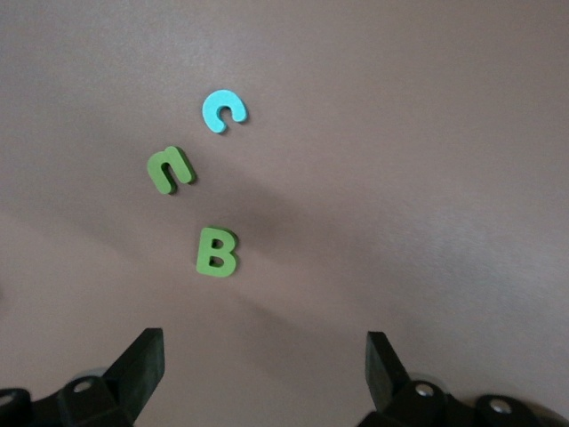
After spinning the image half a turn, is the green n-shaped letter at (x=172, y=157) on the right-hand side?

Yes

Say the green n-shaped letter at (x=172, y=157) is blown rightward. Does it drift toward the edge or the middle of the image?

The middle

